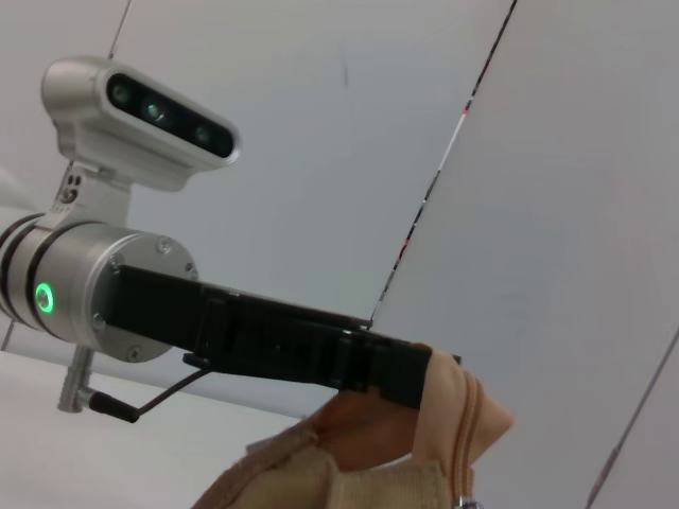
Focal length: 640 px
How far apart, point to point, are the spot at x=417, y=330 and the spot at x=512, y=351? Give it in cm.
11.6 cm.

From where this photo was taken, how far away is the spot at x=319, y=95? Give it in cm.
74.4 cm.

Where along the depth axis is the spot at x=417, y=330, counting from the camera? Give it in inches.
31.4 in.

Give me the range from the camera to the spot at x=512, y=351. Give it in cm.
76.2 cm.

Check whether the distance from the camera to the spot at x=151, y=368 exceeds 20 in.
Yes.

